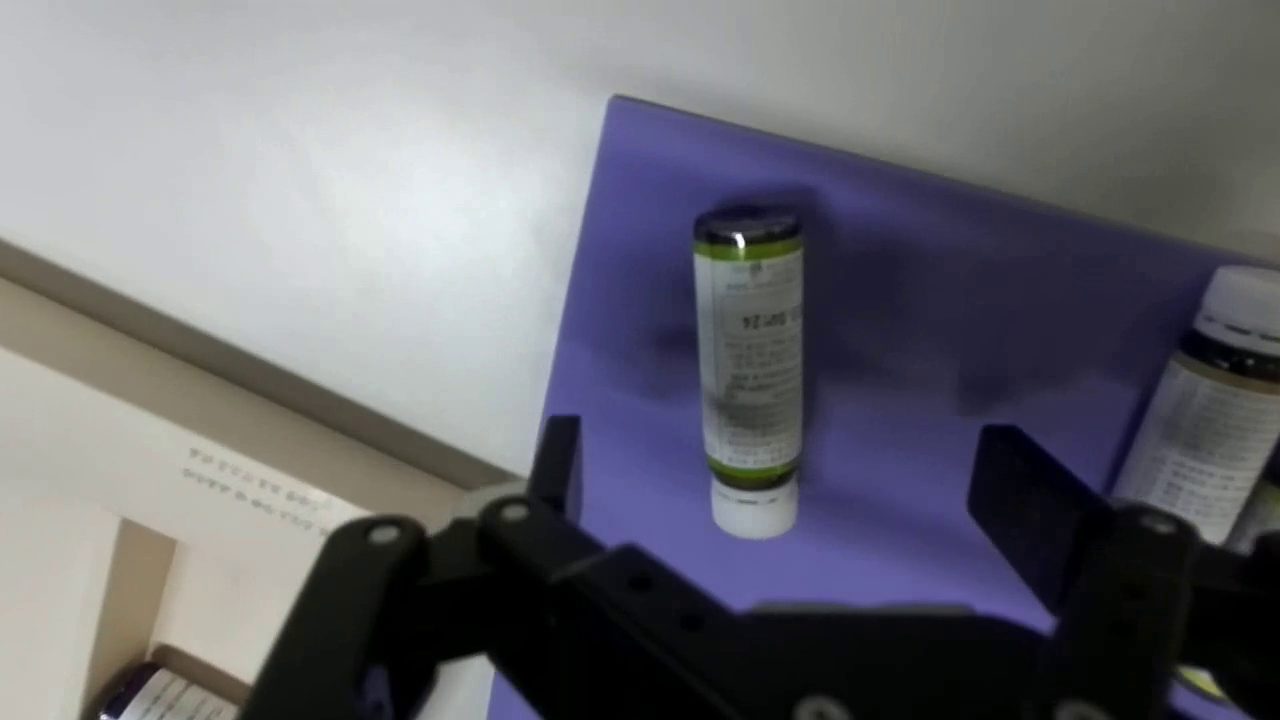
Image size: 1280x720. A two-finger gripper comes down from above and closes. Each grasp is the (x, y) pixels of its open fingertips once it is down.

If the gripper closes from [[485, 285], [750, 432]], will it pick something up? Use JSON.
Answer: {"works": false, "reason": "finger_hits_object"}

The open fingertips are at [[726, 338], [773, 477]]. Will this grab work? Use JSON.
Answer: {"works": false, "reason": "too_narrow"}

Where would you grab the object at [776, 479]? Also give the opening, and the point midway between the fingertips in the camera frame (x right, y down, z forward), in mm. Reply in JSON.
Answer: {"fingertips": [[659, 377], [844, 371]], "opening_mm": 47, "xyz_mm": [28, 3, 189]}

